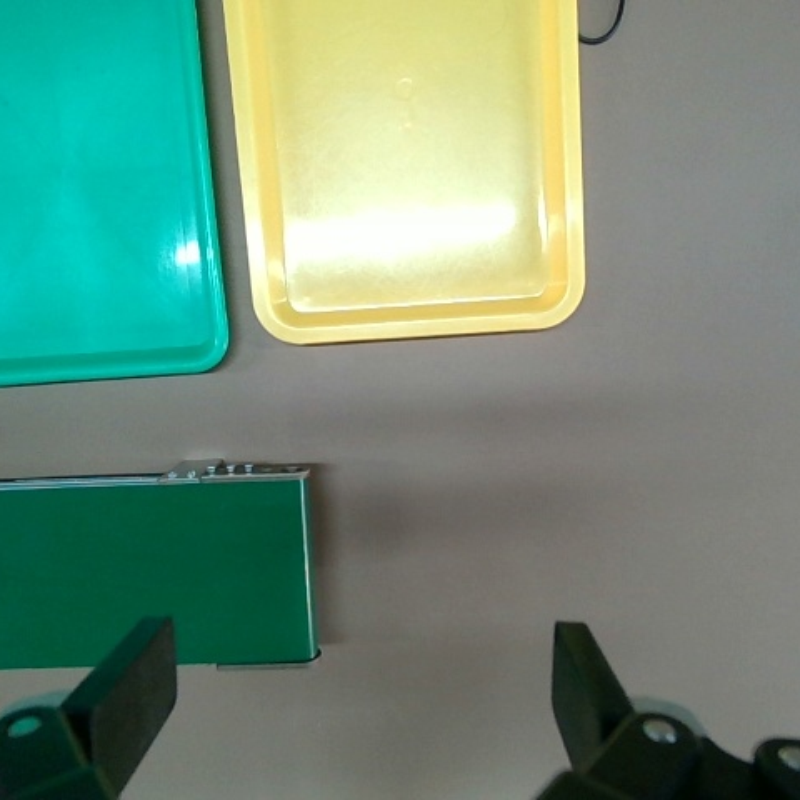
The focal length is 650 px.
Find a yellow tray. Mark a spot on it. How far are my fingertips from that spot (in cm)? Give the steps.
Where the fingertips would meet: pixel (370, 637), depth ≈ 16.4 cm
Yellow tray: pixel (405, 165), depth ≈ 52.4 cm
Ahead = object depth - fingertip depth = 52.4 - 16.4 = 36.0 cm
Right of the fingertips ≈ 0.5 cm
Down from the fingertips ≈ -25.3 cm
Straight-line distance = sqrt(ahead^2 + right^2 + down^2) = sqrt(36.0^2 + 0.5^2 + (-25.3)^2) = 44.0 cm
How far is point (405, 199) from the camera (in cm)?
52.8
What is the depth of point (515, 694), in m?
0.593
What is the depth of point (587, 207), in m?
0.530
